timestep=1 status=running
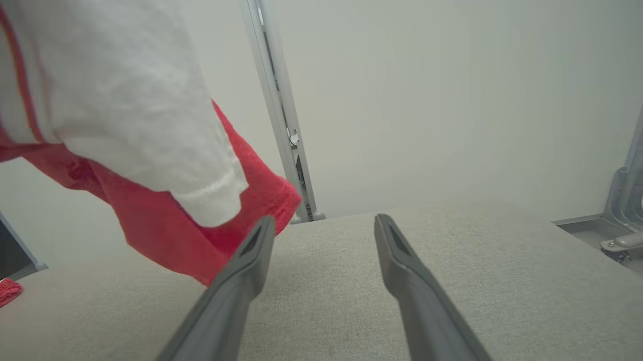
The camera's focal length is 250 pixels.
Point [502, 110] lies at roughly 65cm from the camera.
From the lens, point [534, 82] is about 62cm away.
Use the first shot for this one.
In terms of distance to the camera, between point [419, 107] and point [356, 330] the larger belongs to point [419, 107].
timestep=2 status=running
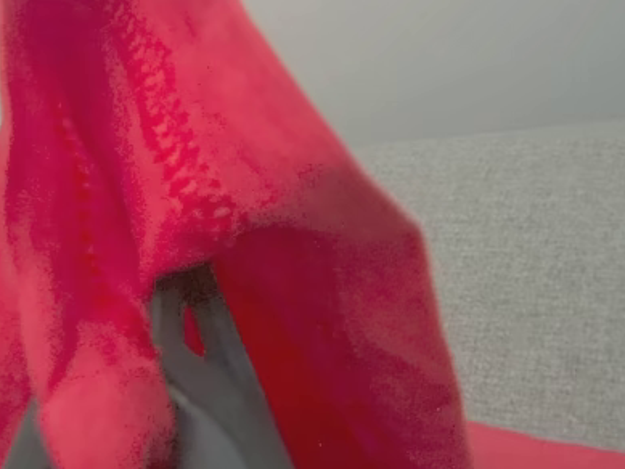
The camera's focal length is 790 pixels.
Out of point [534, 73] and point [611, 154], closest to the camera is point [611, 154].
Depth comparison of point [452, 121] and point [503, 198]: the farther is point [452, 121].
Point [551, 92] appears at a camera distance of 68cm.
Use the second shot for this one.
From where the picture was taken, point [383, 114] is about 75cm away.
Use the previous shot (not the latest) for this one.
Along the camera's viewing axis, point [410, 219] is 41cm out.
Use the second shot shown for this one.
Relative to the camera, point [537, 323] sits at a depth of 30cm.
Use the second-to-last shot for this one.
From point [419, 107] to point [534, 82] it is 30cm.
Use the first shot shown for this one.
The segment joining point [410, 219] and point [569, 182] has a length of 69cm.
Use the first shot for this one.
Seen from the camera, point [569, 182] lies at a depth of 73cm.
